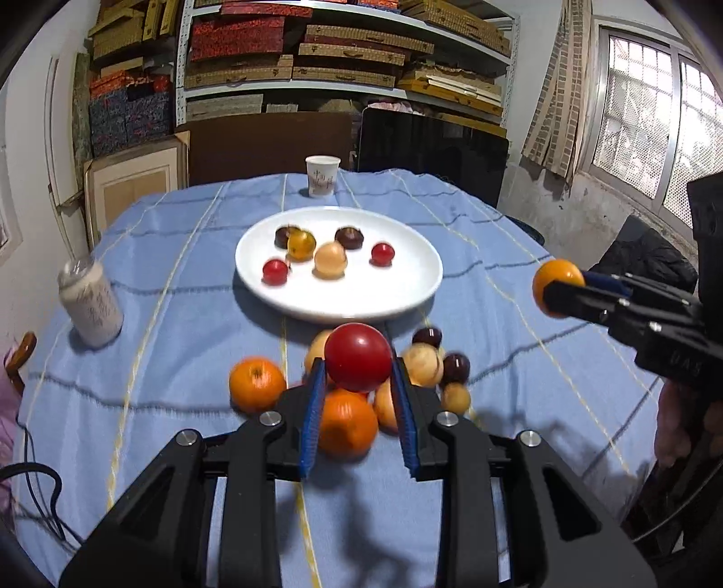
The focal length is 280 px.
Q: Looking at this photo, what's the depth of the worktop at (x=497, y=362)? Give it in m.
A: 0.263
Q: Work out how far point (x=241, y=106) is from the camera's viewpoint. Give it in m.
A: 1.041
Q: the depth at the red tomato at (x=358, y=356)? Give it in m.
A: 0.110
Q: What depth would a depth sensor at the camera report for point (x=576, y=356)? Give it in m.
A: 0.279
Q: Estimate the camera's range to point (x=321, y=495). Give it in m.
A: 0.156
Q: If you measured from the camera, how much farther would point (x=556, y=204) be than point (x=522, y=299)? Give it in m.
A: 0.906
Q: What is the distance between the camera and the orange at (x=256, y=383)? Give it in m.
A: 0.184
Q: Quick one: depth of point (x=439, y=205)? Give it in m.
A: 0.607
